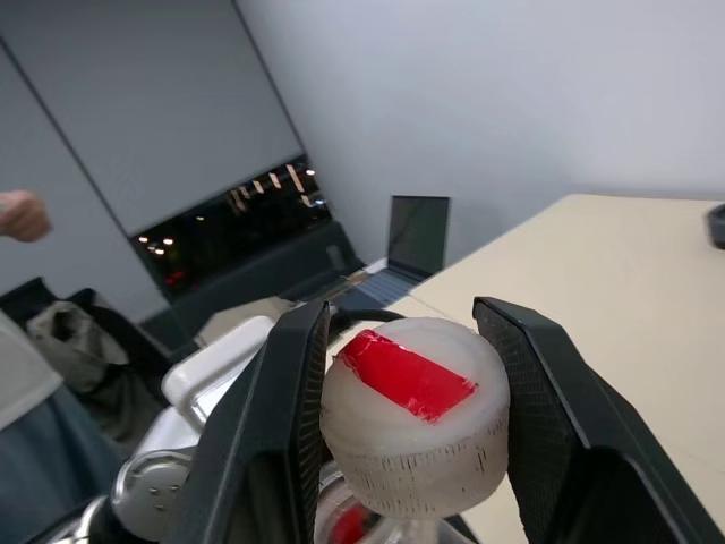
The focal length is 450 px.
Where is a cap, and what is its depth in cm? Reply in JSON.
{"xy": [415, 413], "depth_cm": 7.4}
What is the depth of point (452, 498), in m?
0.081
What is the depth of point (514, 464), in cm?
7.6
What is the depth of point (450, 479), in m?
0.078
